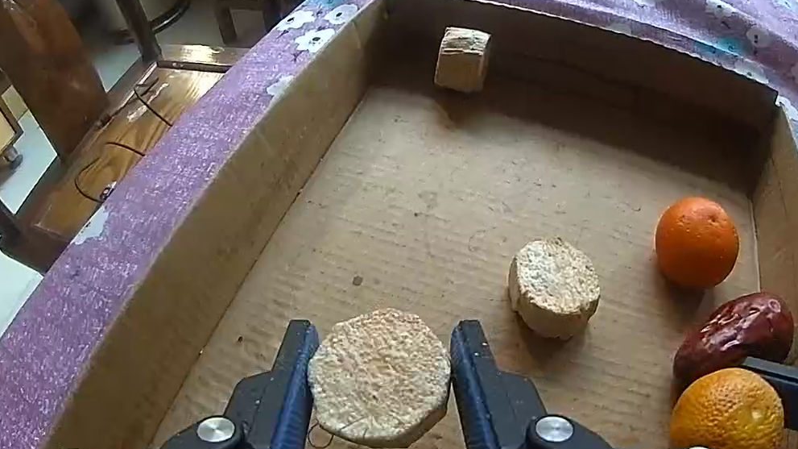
[request] Does the width of the round beige slice fall short of 0.046 m? (yes/no)
[reply] Yes.
[request] To bring the round beige slice over to the cardboard box seen at (242, 178), does the robot need to move it down or up in the image?
[reply] Up.
[request] The cardboard box seen at (242, 178) stays where it is. Does the round beige slice need to be moved left or right to reach it?
[reply] Left.
[request] To end up at the cardboard box seen at (242, 178), does the round beige slice have to move farther from the camera or closer to it?
[reply] Farther.
